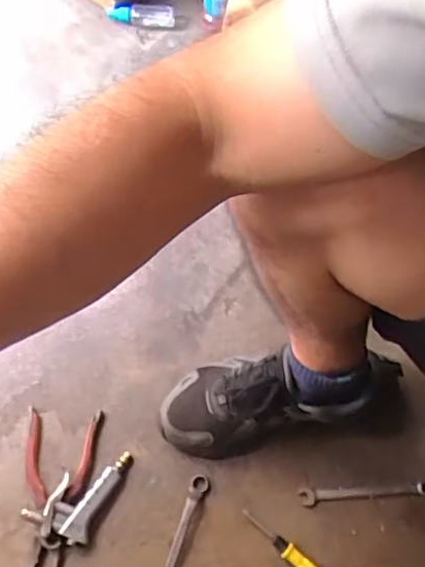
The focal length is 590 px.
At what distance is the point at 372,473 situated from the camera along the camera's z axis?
29.39 inches

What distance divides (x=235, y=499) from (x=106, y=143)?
559mm

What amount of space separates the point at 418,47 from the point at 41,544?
0.647m

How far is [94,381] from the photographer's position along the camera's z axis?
76.3cm

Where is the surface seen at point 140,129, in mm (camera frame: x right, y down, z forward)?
(-33, -70, 266)

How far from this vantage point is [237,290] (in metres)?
0.837

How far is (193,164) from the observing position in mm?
287

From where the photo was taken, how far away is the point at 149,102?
0.875 ft

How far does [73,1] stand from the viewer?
1093 millimetres

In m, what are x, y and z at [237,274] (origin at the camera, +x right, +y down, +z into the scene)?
(0.035, -0.013, 0.834)

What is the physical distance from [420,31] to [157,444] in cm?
61.5

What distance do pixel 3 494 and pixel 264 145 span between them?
609 millimetres

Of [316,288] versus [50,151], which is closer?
[50,151]

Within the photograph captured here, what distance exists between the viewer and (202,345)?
2.594 ft

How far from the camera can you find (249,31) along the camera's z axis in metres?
0.270

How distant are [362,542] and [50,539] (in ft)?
1.181

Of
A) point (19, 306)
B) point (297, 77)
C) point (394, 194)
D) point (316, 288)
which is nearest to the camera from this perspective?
point (297, 77)

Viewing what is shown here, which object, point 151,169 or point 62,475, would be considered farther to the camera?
point 62,475

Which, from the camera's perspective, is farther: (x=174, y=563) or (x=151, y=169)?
(x=174, y=563)

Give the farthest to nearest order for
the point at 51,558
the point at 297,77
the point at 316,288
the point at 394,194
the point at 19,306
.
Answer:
the point at 51,558 → the point at 316,288 → the point at 394,194 → the point at 19,306 → the point at 297,77

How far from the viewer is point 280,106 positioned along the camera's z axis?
0.259 meters

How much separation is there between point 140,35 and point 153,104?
884mm

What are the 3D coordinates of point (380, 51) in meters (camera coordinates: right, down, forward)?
(0.067, -0.093, 0.235)
